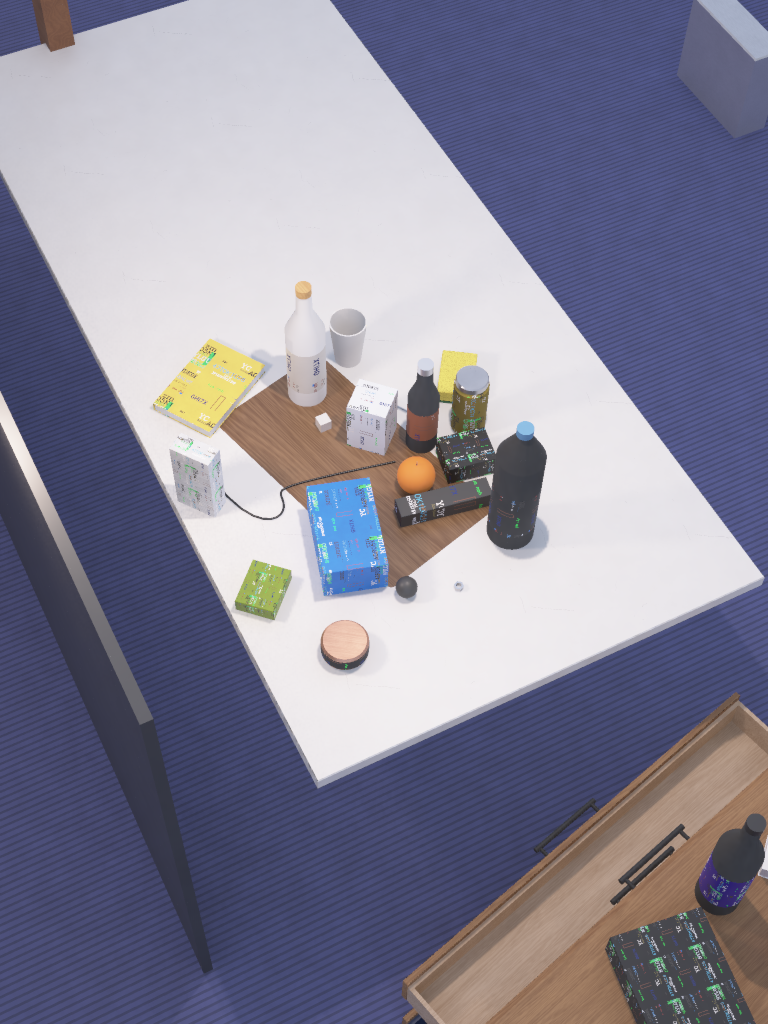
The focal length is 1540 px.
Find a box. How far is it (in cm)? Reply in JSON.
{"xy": [347, 536], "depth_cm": 274.0}
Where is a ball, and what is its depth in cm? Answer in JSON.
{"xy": [406, 587], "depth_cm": 272.9}
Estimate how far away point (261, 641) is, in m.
2.70
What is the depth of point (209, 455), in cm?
272.3
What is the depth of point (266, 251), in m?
3.23
